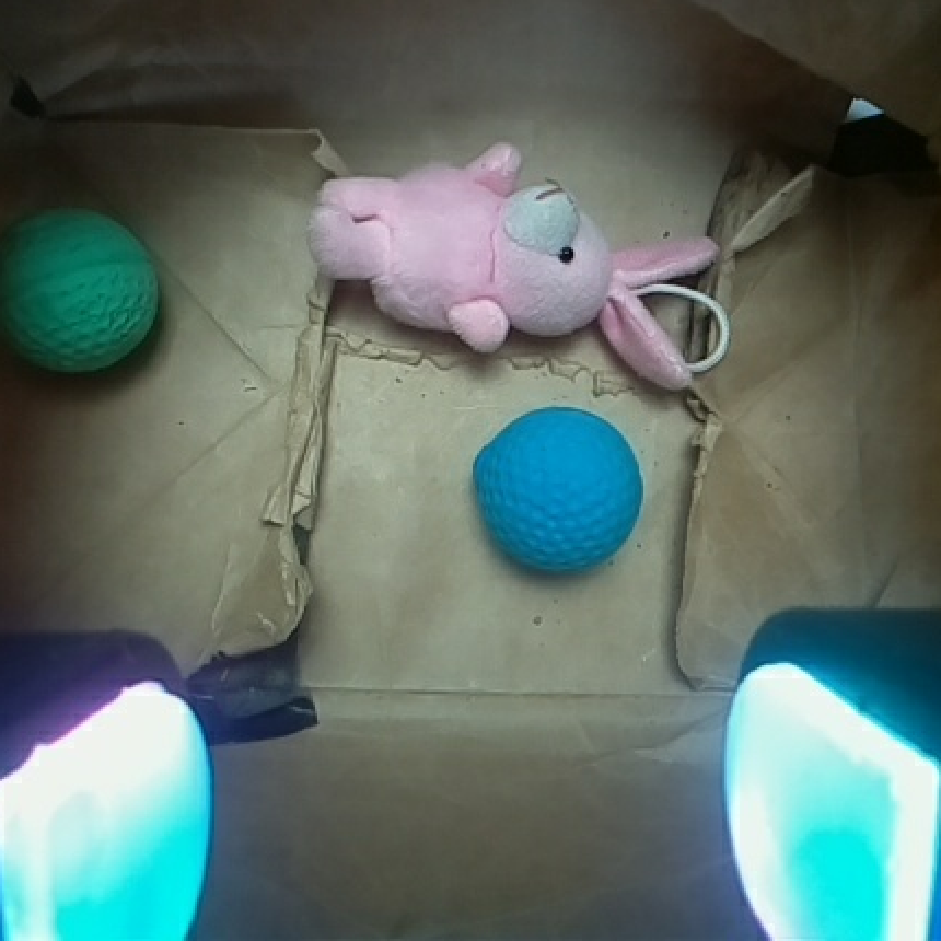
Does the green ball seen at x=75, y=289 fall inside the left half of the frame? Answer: Yes
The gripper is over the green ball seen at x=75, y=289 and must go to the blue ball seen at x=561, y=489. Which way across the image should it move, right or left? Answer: Right
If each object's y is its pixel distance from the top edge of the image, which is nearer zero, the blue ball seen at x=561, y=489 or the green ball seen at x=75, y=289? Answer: The green ball
